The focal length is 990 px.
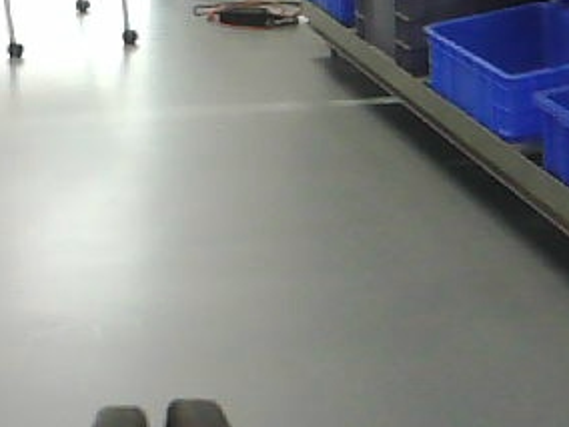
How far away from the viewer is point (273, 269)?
6.883ft

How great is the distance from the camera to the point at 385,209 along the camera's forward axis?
237.2 centimetres

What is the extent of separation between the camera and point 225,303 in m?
1.96

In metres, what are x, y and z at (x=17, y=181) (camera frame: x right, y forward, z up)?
(-0.668, 2.425, 0.081)

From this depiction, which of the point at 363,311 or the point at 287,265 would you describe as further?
the point at 287,265

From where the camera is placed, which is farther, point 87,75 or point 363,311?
point 87,75

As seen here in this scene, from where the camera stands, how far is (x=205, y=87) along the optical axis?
10.156 feet

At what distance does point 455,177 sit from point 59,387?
1253 millimetres

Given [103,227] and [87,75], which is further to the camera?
[87,75]

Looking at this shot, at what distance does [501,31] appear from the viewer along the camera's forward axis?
97.33 inches

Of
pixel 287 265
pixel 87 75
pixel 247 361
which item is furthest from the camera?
pixel 87 75

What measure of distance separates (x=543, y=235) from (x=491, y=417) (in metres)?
0.70

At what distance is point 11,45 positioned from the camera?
3372 millimetres

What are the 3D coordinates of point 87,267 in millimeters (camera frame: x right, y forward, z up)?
(-415, 2057, -115)

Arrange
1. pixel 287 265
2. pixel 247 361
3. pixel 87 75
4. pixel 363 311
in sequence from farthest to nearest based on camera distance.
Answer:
pixel 87 75 > pixel 287 265 > pixel 363 311 > pixel 247 361

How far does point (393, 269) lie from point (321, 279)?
0.16 meters

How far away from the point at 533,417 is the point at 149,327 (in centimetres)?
69.4

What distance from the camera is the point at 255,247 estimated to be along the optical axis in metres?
2.18

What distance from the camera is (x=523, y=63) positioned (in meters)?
2.52

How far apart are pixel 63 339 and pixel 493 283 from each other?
0.88m

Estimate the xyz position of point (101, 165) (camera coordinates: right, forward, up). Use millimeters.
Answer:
(-475, 2537, 125)

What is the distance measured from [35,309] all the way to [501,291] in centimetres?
93.1

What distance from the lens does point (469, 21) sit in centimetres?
244.6
